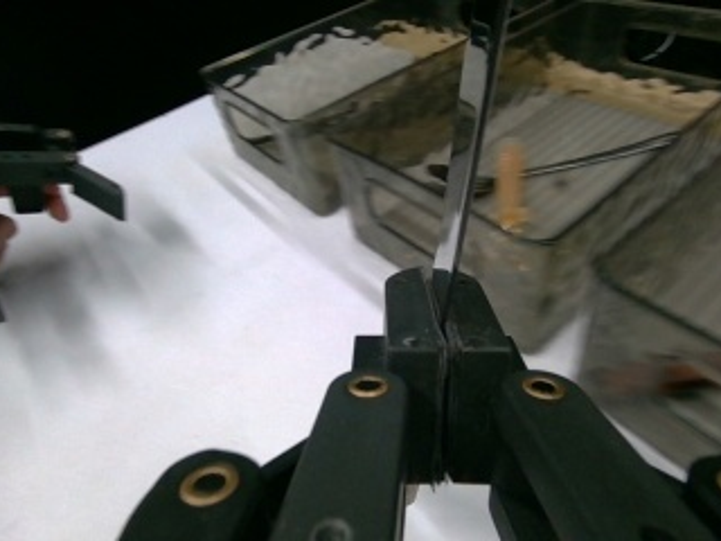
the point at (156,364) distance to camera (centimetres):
29
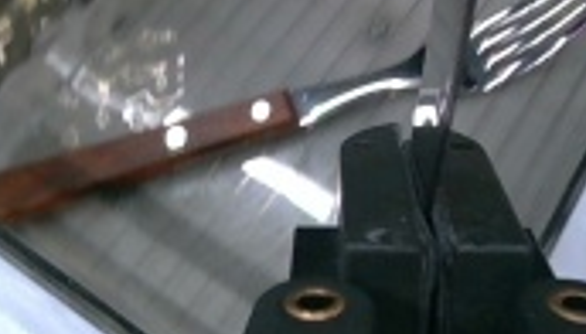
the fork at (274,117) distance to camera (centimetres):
23
